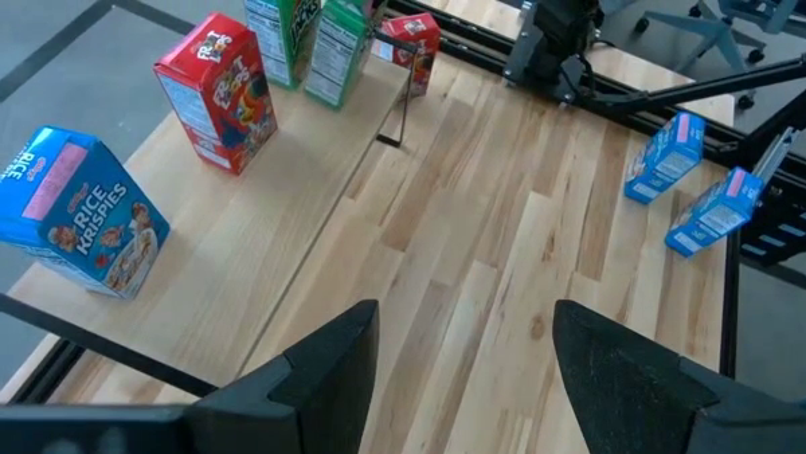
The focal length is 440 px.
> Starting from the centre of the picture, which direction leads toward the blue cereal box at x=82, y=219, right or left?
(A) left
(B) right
(A)
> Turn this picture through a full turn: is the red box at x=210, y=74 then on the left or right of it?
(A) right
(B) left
(B)
